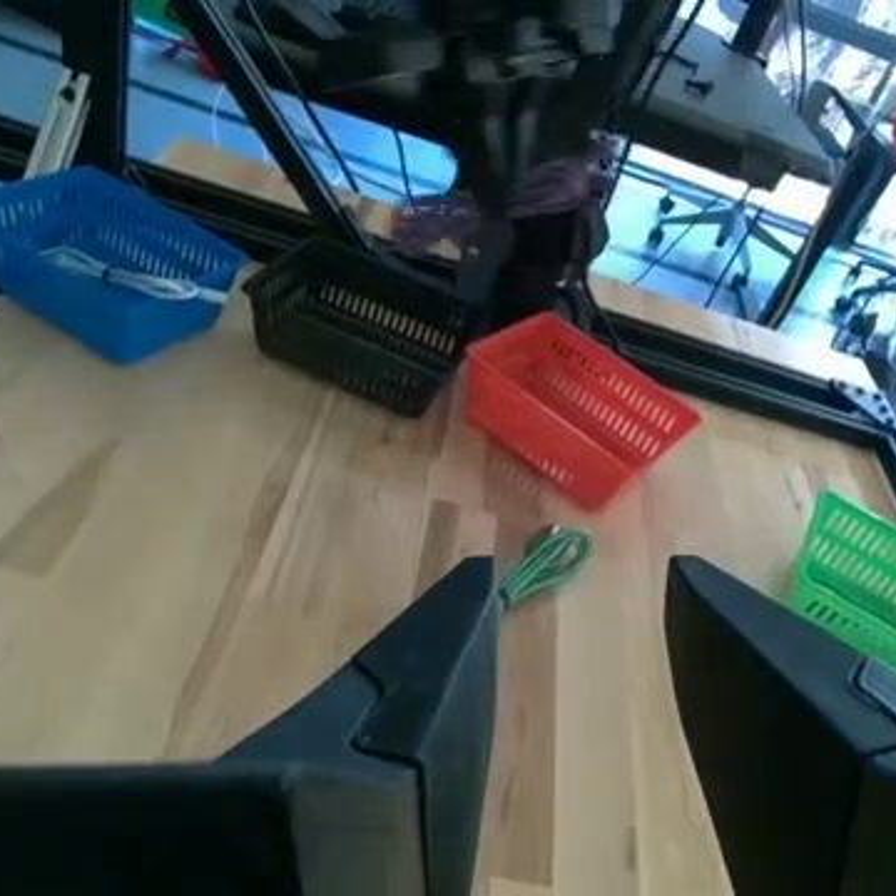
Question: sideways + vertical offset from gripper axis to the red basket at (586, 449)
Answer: Right: 1.4 in, down: 5.4 in.

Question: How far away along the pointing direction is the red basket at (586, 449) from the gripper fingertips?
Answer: Around 16.5 in.

